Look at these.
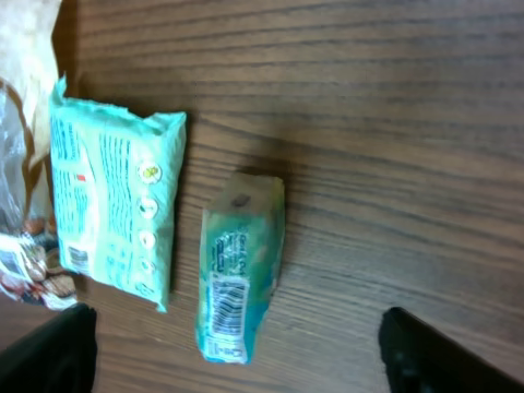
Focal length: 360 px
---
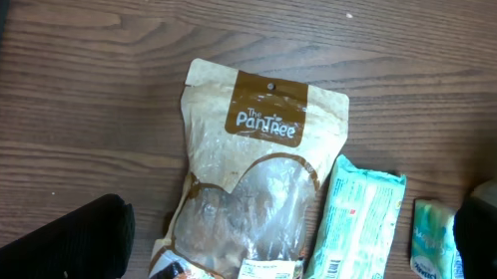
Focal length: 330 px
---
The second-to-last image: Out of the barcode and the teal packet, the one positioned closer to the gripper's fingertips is the barcode.
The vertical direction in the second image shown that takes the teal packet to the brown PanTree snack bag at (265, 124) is up.
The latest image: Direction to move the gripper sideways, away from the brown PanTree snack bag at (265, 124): right.
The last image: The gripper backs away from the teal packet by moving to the left.
